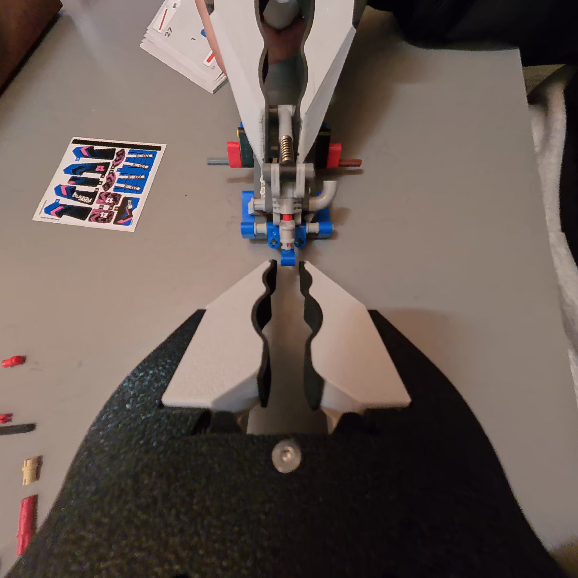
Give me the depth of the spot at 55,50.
Approx. 0.239 m.

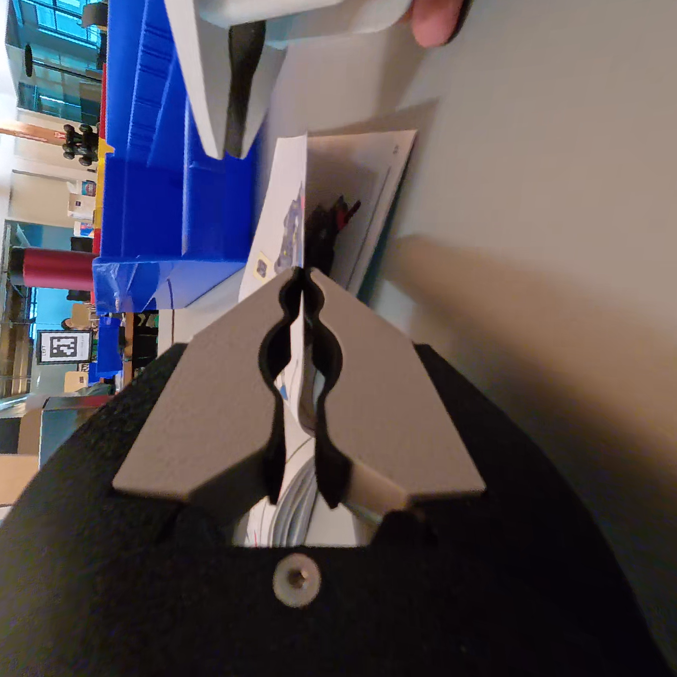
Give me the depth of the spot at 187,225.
Approx. 0.237 m.

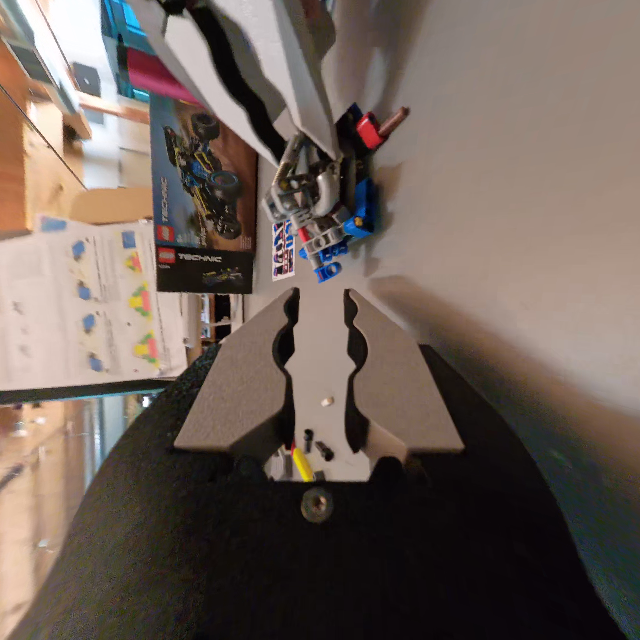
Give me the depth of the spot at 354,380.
Approx. 0.081 m.

